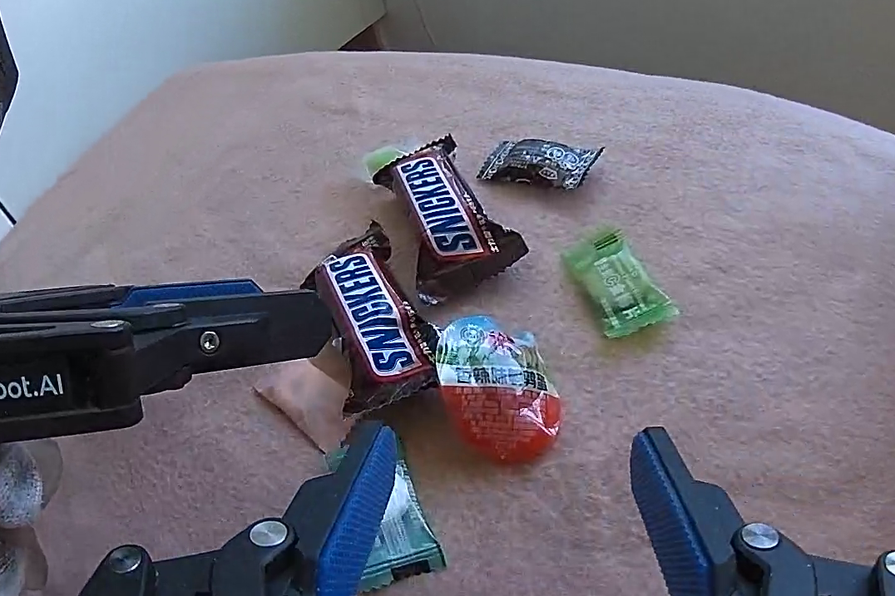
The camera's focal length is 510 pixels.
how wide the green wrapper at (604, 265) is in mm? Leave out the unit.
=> 21
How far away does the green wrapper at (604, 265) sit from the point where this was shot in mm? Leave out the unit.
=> 177
